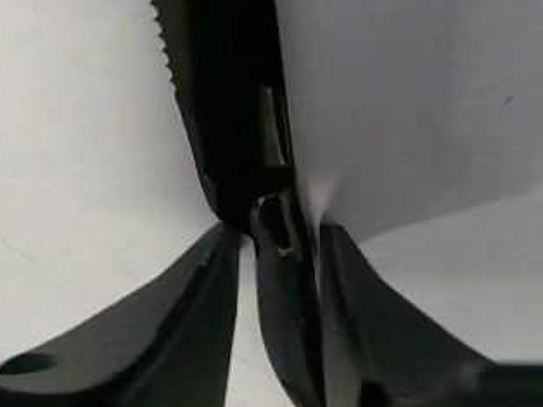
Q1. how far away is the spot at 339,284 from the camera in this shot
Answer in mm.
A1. About 106mm from the camera.

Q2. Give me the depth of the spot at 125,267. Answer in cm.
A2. I'd say 16.4cm.

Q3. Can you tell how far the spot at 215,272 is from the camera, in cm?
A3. About 12.0cm from the camera.

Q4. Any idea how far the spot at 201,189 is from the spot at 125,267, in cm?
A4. Estimated: 3.5cm.

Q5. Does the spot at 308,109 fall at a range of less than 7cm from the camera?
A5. No.

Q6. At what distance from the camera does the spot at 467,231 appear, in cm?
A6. Maybe 14.6cm.

